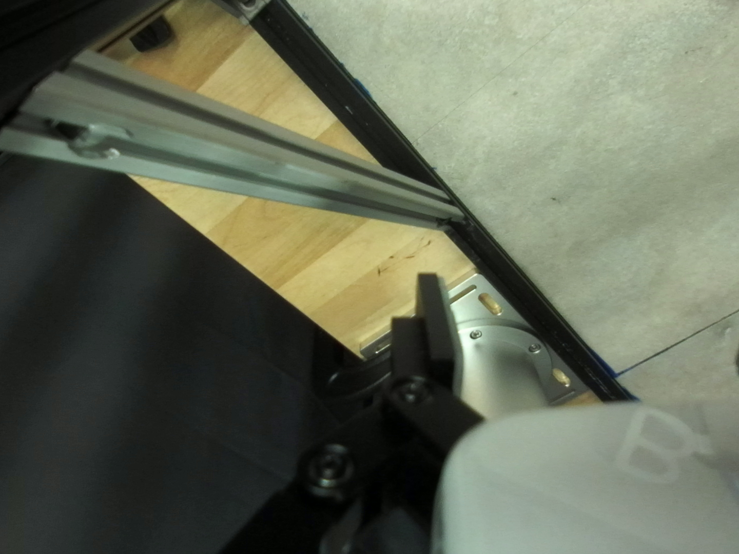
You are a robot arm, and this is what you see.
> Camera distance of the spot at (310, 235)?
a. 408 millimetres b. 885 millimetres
a
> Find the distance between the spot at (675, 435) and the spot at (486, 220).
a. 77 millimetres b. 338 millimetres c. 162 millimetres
b
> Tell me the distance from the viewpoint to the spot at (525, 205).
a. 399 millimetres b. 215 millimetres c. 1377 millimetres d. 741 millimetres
a
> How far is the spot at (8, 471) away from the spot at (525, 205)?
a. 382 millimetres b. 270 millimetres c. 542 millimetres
a
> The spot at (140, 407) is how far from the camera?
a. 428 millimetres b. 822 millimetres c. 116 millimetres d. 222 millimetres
a
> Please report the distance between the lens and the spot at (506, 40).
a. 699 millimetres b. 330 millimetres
b
